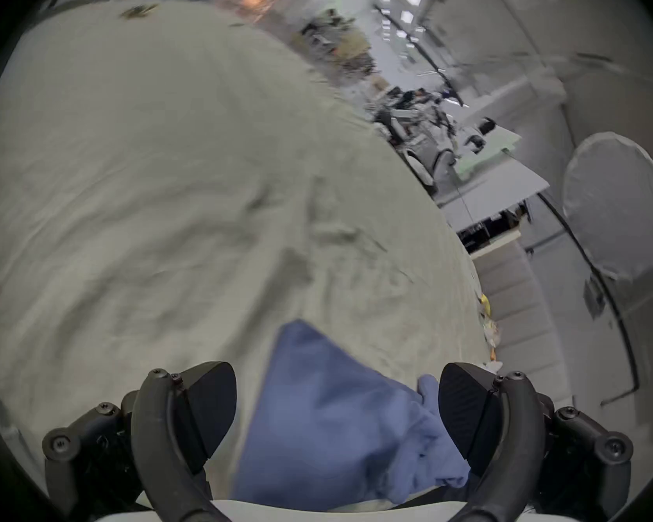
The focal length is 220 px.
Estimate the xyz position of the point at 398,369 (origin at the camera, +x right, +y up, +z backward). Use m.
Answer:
(0.098, -0.150, -0.274)

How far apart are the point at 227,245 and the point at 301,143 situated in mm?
232

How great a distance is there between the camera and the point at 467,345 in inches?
21.88

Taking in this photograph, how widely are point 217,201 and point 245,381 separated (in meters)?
0.153

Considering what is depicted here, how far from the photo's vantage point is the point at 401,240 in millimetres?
449

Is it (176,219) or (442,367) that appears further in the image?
(442,367)

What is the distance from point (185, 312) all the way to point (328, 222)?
0.664 ft

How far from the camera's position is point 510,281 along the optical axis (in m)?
0.968

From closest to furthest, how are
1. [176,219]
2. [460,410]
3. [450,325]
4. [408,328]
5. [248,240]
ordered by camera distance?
[460,410]
[176,219]
[248,240]
[408,328]
[450,325]

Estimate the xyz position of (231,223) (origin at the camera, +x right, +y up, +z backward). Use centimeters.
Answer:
(-8.5, 3.3, -18.6)

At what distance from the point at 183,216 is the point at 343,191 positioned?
25.5cm

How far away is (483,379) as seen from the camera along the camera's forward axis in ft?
0.199

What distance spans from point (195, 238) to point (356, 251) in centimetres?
21.1

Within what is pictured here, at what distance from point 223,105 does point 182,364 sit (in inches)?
11.86

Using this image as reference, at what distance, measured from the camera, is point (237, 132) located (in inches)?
9.15

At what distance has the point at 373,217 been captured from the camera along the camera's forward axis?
393 millimetres

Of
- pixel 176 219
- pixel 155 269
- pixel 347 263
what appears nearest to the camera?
pixel 155 269

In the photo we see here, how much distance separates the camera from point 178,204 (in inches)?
6.12

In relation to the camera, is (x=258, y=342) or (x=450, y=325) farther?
(x=450, y=325)

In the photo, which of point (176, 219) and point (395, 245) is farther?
point (395, 245)

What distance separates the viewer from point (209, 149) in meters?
0.195

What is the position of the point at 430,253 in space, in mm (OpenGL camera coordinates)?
(285, 20, -569)

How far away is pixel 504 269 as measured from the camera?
104.1 centimetres
